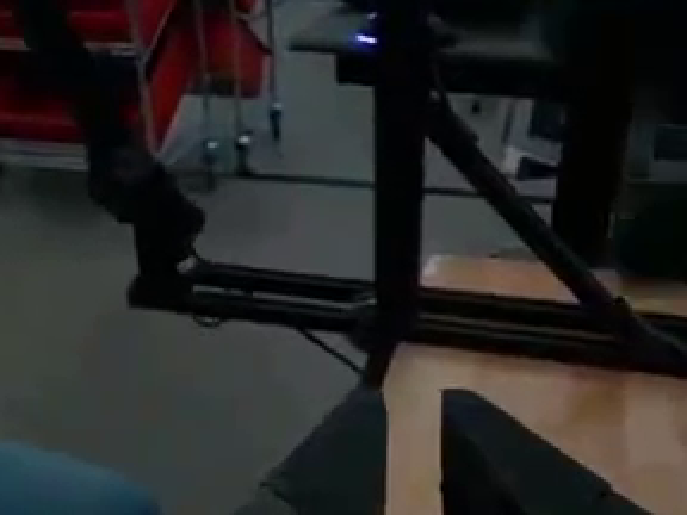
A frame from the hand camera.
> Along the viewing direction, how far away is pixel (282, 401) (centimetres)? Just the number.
178.0
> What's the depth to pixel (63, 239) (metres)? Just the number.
2.520
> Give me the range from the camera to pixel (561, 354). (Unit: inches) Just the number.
27.8
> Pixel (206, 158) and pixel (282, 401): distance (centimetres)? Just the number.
141.9
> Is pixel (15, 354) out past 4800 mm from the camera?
No
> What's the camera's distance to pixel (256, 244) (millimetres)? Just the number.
2501
